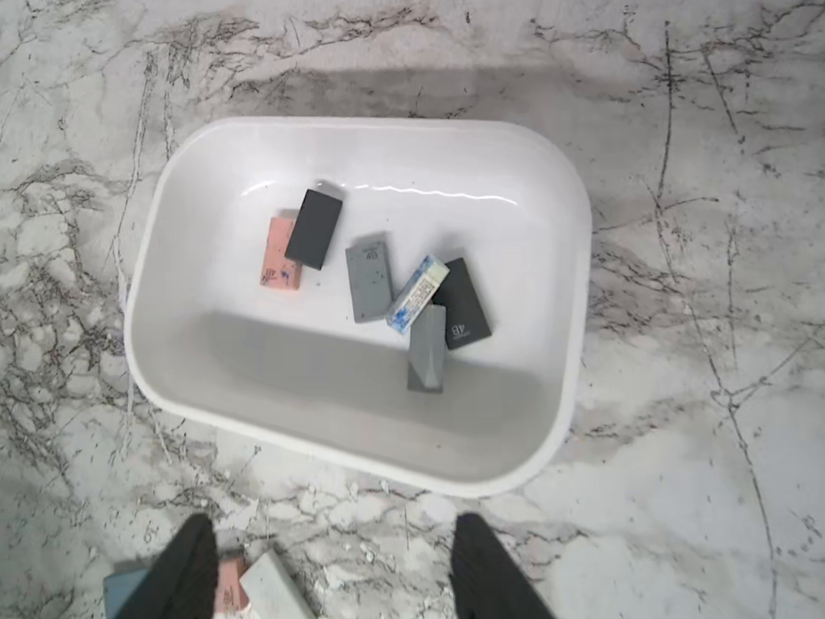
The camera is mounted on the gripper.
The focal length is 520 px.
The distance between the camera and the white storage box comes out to 0.225 m.
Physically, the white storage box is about 0.249 m in length.
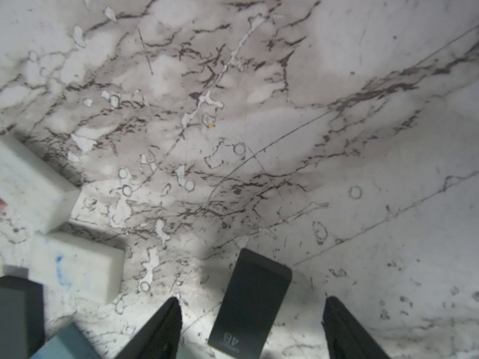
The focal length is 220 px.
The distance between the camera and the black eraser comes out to 0.100 m.
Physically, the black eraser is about 0.046 m in length.
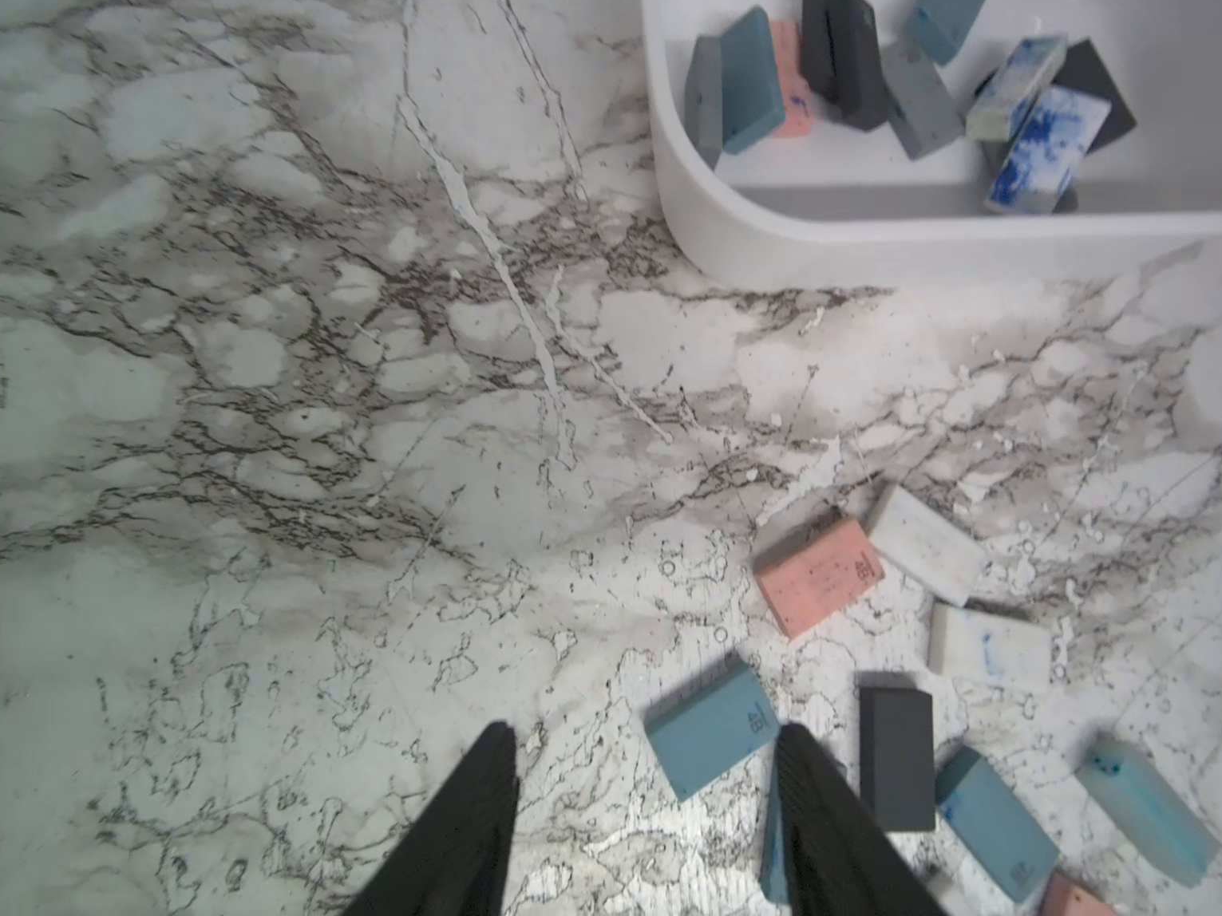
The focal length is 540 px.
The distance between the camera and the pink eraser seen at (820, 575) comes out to 0.197 m.
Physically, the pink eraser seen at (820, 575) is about 0.044 m in length.
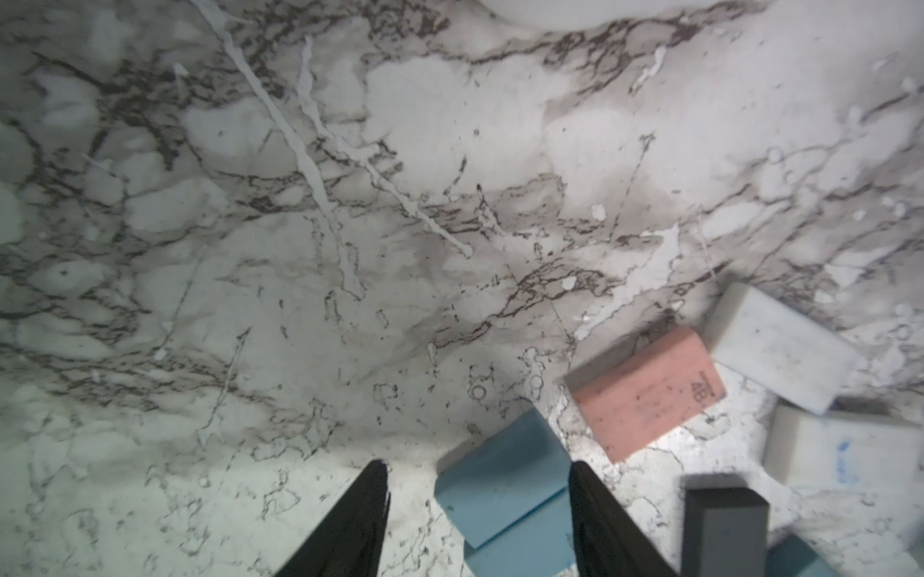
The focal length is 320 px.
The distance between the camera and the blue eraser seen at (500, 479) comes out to 0.107 m.
